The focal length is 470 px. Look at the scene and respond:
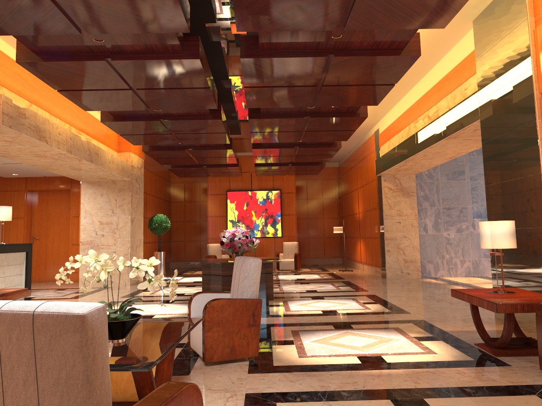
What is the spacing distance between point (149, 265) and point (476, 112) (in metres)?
5.40

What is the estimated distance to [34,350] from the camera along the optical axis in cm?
150

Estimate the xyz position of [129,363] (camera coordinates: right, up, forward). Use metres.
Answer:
(-0.77, -0.98, 2.57)

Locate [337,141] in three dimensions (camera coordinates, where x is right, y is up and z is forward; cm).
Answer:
(161, 103, 1136)

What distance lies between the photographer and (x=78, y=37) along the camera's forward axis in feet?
16.8

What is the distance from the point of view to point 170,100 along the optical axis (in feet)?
23.6

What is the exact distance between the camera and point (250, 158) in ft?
56.7

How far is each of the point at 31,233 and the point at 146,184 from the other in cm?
366

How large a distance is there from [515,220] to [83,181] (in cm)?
1032

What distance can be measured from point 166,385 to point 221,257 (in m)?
14.7

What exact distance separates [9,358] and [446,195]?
12380 millimetres

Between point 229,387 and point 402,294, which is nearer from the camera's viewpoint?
point 229,387

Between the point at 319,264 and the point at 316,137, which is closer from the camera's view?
the point at 316,137

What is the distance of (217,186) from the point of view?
673 inches

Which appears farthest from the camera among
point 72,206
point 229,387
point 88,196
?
point 72,206

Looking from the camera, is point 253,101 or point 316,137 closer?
point 253,101

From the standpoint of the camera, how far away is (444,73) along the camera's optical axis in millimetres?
8083

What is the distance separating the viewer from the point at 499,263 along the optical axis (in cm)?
612

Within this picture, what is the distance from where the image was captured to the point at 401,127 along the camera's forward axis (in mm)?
10547

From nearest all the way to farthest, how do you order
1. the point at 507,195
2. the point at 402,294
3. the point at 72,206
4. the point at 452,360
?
the point at 452,360
the point at 507,195
the point at 402,294
the point at 72,206

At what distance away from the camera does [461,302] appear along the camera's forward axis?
780 centimetres

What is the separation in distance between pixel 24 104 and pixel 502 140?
282 inches

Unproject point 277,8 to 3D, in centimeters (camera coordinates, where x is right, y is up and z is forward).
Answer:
(6, 164, 437)
